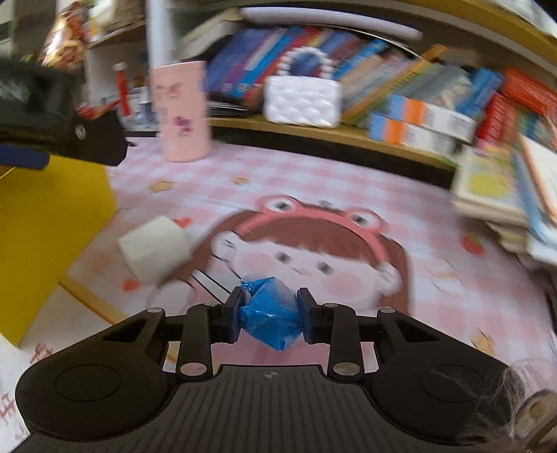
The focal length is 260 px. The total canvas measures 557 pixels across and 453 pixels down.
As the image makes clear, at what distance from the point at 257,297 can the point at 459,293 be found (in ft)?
0.614

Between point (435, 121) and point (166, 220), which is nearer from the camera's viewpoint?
point (166, 220)

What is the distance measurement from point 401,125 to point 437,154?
0.078 metres

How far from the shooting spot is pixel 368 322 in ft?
0.279

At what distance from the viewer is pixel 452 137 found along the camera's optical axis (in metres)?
0.322

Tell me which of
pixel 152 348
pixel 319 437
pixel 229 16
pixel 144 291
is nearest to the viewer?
pixel 319 437

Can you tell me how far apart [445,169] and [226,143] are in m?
0.388

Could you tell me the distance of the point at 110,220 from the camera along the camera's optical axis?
270 mm

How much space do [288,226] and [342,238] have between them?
55 mm

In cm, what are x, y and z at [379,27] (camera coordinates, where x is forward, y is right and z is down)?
(30.1, 18.2, -33.8)

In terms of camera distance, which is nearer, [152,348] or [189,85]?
[152,348]

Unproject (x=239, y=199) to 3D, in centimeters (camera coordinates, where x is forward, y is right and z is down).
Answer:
(30.1, -3.5, -3.8)

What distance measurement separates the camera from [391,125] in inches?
14.03

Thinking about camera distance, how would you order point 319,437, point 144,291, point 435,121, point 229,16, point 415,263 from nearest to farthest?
point 319,437, point 144,291, point 415,263, point 435,121, point 229,16

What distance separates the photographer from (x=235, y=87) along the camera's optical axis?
1.560 feet

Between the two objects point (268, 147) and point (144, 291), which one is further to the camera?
point (268, 147)

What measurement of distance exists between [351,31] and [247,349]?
48.4 cm

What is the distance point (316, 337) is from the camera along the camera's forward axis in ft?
0.308

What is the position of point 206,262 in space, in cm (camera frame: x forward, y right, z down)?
(21.8, -5.4, 2.6)

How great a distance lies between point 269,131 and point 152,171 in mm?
221

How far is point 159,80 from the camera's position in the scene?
31.8 centimetres

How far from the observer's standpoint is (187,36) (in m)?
0.410

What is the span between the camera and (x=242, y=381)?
0.053m
